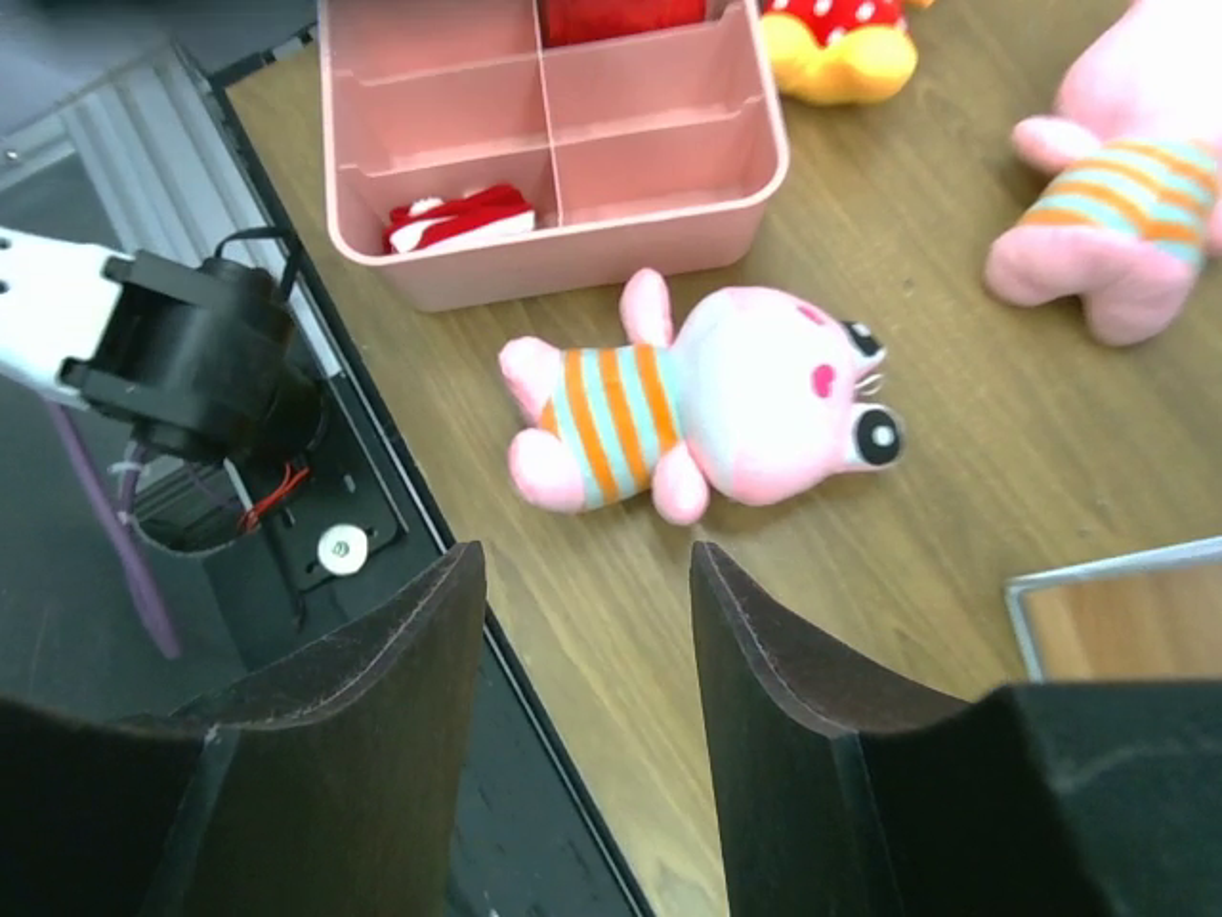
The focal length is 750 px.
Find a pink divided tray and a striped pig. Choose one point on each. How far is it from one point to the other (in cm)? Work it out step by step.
Pink divided tray: pixel (642, 144), depth: about 41.0 cm
Striped pig: pixel (739, 405), depth: about 34.3 cm
Gap across the image: about 15.5 cm
Depth gap = 41.0 - 34.3 = 6.7 cm
Distance = sqrt(gap across the image^2 + depth gap^2) = sqrt(15.5^2 + 6.7^2) = 16.9 cm
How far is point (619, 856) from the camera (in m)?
0.383
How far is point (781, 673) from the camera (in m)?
0.083
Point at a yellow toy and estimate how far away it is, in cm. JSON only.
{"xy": [837, 52], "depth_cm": 41.7}
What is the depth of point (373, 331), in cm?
45.8
